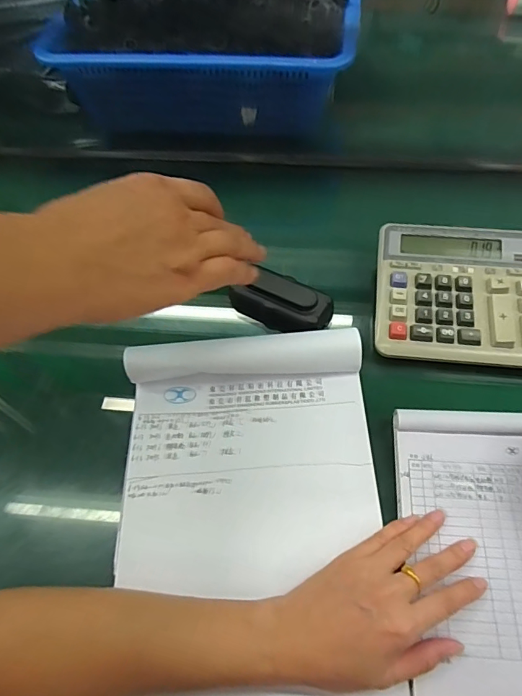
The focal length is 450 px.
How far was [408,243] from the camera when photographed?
474mm

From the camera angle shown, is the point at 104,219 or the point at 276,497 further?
the point at 276,497

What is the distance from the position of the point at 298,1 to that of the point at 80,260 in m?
0.515

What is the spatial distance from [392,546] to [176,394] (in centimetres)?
23.1

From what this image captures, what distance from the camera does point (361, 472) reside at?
372 millimetres

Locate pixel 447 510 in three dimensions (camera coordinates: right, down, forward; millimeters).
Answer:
(150, 131, 345)

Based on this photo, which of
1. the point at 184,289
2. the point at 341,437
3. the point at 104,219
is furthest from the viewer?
the point at 341,437

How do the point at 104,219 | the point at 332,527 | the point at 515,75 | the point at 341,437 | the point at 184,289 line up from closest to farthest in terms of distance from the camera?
the point at 104,219
the point at 184,289
the point at 332,527
the point at 341,437
the point at 515,75

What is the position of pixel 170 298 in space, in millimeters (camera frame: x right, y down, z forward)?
(-61, -33, 311)

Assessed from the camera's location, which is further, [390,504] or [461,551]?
[390,504]

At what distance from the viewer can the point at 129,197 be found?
0.293 metres

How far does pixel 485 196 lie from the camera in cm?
80.0

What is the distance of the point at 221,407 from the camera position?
419 millimetres

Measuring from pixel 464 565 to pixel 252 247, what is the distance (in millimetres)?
296

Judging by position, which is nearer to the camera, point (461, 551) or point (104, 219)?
point (104, 219)

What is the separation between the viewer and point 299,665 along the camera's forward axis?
0.889 ft

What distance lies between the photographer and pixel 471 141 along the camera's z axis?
0.763m

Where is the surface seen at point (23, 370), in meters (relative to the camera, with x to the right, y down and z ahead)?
(-0.640, 0.063, 1.242)

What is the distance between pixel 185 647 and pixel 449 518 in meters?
0.215

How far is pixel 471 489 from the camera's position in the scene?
1.154ft

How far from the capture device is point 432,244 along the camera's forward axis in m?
0.471

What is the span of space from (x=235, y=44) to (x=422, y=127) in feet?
1.163

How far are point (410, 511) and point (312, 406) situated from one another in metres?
0.123
